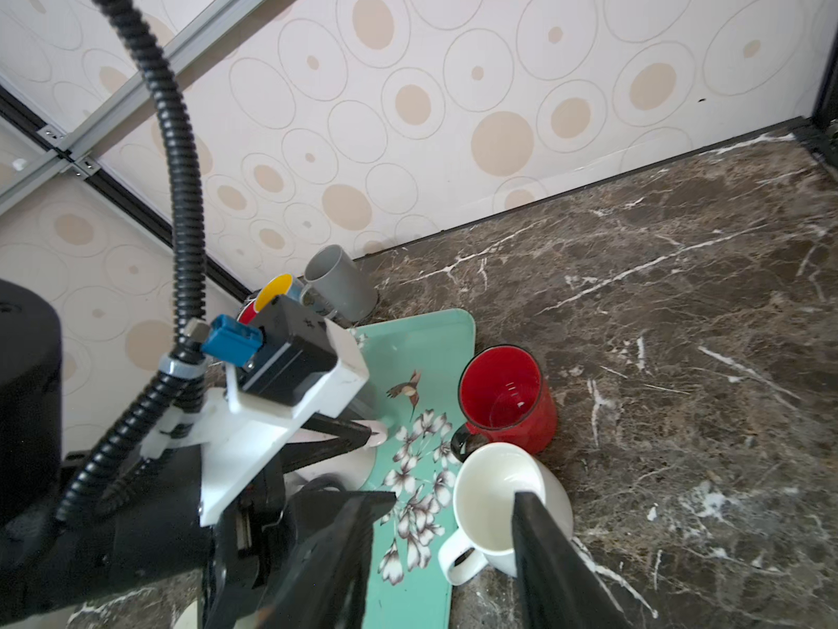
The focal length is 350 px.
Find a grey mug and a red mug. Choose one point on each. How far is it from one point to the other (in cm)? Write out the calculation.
Grey mug: pixel (333, 276), depth ≈ 58.2 cm
Red mug: pixel (507, 404), depth ≈ 42.2 cm
Offset in the image plane ≈ 30.3 cm
Depth offset = 58.2 − 42.2 = 16.0 cm
Distance = √(offset in the image plane² + depth offset²) = √(30.3² + 16.0²) = 34.3 cm
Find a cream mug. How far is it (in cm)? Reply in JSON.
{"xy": [500, 470], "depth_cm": 31.0}
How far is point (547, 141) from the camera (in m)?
0.58
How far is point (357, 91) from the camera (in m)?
0.56
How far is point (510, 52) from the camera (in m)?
0.49
